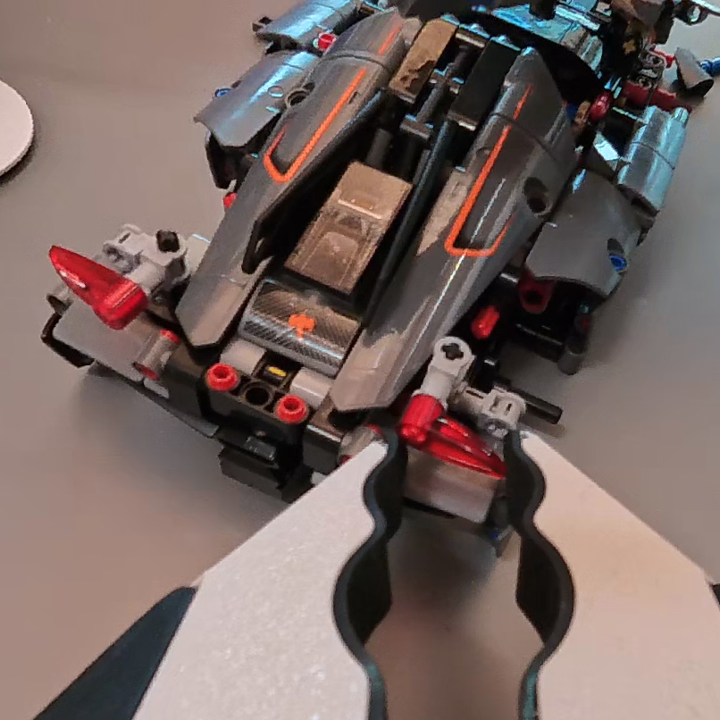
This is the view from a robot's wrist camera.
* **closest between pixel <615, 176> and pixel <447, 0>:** pixel <447, 0>
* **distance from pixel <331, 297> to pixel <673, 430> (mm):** 114
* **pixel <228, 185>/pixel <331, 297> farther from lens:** pixel <228, 185>
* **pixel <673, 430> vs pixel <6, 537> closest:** pixel <6, 537>
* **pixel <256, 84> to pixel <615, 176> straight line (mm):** 97
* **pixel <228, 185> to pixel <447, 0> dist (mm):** 82
